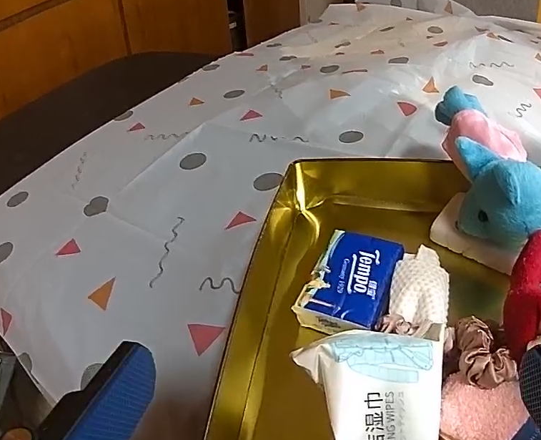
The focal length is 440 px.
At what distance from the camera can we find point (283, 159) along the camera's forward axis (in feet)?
1.525

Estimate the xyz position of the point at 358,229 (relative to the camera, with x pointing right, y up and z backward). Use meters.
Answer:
(0.073, -0.008, -0.361)

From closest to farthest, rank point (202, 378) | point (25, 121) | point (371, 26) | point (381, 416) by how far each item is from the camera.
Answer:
point (381, 416) < point (202, 378) < point (25, 121) < point (371, 26)

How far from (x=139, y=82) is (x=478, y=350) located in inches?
28.37

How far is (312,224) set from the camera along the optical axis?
37.2 centimetres

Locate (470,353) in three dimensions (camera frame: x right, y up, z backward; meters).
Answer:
(0.101, -0.070, -0.202)

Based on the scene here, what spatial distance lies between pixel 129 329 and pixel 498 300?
0.269 m

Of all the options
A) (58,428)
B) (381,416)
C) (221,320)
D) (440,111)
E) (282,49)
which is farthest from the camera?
(282,49)

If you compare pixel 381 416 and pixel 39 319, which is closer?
pixel 381 416

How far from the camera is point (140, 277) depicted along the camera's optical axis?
1.155 feet

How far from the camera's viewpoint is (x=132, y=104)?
66.9cm

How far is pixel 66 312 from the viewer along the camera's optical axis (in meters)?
0.330

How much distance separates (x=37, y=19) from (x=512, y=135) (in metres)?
0.923

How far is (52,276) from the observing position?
1.198 ft

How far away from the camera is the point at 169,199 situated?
436mm

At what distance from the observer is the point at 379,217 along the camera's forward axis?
0.368 m

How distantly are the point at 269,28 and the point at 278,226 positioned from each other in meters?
1.263

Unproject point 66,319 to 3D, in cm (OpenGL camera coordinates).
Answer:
(-16.8, -7.9, -32.4)

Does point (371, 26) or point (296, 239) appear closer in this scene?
point (296, 239)

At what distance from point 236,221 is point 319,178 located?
8.4 cm

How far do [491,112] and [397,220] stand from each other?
21.8 cm

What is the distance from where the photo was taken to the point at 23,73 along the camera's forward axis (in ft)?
2.633

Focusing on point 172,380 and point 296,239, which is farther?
point 296,239
